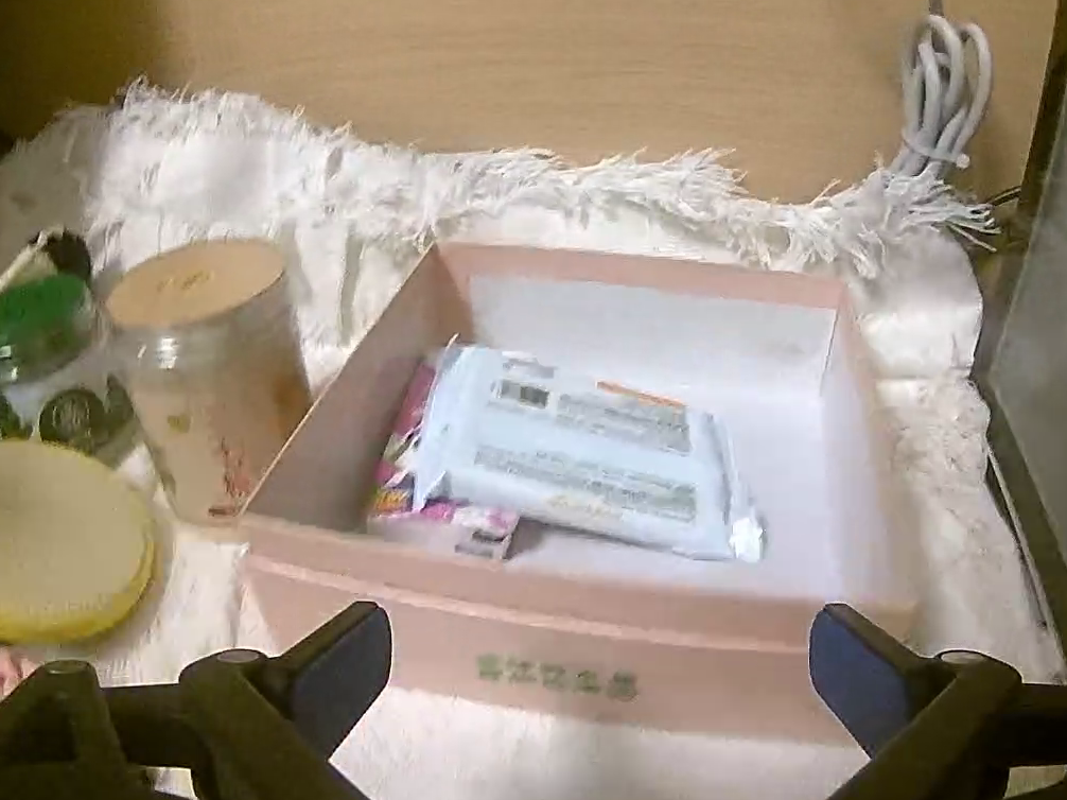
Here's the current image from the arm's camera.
If the arm picks up the green-lidded jar at [36, 369] and sets it down on the pale blue wipes packet at [588, 441], is its sideways motion in the image rightward?

yes

If you rotated this photo by 180 degrees, would the pale blue wipes packet at [588, 441] be the higher of the two, compared with the wooden lid at [199, 283]?

yes

If the small pink packet at [403, 479] got shoved toward the pale blue wipes packet at [588, 441], would it move to the right from the camera's view?

yes

Looking at a see-through print of this image from the printed side, is the wooden lid at [199, 283] to the right or left of the green-lidded jar at [36, 369]?

right

In a Ken Burns effect going from the wooden lid at [199, 283] to the small pink packet at [403, 479], does the view drift left or right?

right

